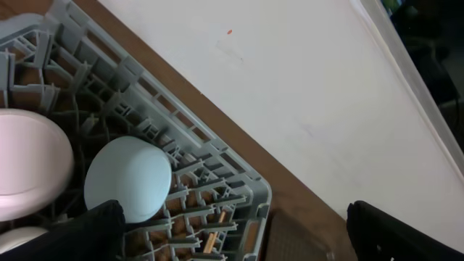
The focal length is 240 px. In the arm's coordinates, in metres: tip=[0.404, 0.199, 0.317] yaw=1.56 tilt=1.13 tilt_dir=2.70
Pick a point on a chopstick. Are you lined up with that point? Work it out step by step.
Chopstick: pixel (213, 235)
Spot straight below the gripper: (68, 243)
Offset right in the picture ~ 0.231 m
Offset up in the picture ~ 0.026 m
Picture right, in the arm's axes = (cos(yaw), sin(yaw)) = (cos(1.56), sin(1.56)) = (0.011, 1.000)
Picture up, in the arm's axes = (-sin(yaw), cos(yaw)) = (-1.000, 0.011)
Move = offset right * picture right + offset up * picture up = 0.231 * (0.011, 1.000) + 0.026 * (-1.000, 0.011) = (-0.023, 0.231) m
Target = tip + move = (0.404, 0.199) + (-0.023, 0.231) = (0.381, 0.430) m
Distance to move = sqrt((-0.023)**2 + 0.231**2) = 0.232 m
Lined up (within 0.02 m)? 0.232 >= 0.02, so no
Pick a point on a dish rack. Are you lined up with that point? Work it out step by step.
Dish rack: pixel (73, 79)
Spot straight below the gripper: (68, 243)
Offset right in the picture ~ -0.064 m, after correcting for the viewing angle (in raw pixels, the point is right of the landing spot)
Offset up in the picture ~ 0.214 m
Picture right, in the arm's axes = (cos(yaw), sin(yaw)) = (cos(1.56), sin(1.56)) = (0.011, 1.000)
Picture up, in the arm's axes = (-sin(yaw), cos(yaw)) = (-1.000, 0.011)
Move = offset right * picture right + offset up * picture up = -0.064 * (0.011, 1.000) + 0.214 * (-1.000, 0.011) = (-0.215, -0.062) m
Target = tip + move = (0.404, 0.199) + (-0.215, -0.062) = (0.189, 0.137) m
Distance to move = sqrt((-0.215)**2 + (-0.062)**2) = 0.224 m
Lined up (within 0.02 m)? 0.224 >= 0.02, so no
